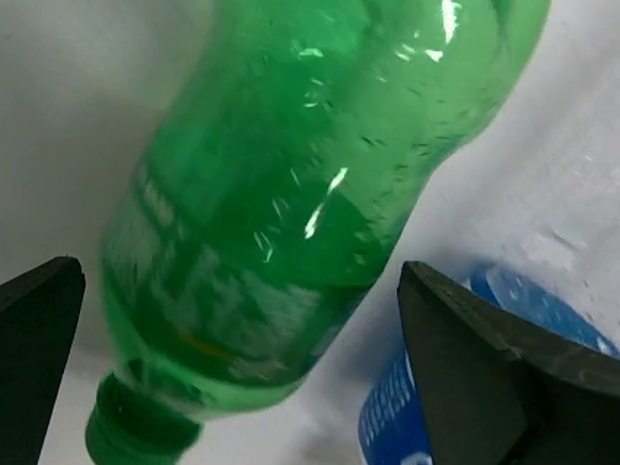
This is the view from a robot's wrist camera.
(1) Work out how far the point at (70, 366) is from the camera's viewpoint. In centimetres, please. Leave out the unit.
Solution: 19.3
(2) What depth does the camera see the point at (388, 194) at (centimetres)? Leave out the unit.
Solution: 12.2
(3) The point at (118, 401) is how far from the camera (centimetres)? Leave out the unit.
Solution: 15.7
